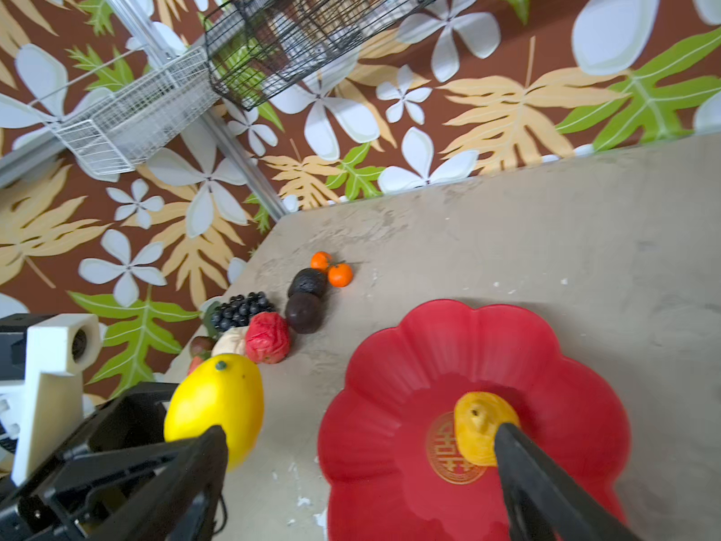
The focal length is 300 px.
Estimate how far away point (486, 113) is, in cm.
50.5
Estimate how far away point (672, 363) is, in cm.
25.4
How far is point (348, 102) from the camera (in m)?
0.60
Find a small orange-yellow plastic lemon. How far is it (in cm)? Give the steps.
Pixel: (481, 426)
Opposite edges: (463, 457), (497, 395)
Span in pixels = √((497 − 463)² + (457 − 395)²) = 71 px
Physical span ≈ 5.7 cm
Distance = focal length × physical span ÷ span in pixels = 300 × 5.7 ÷ 71 = 24.1 cm
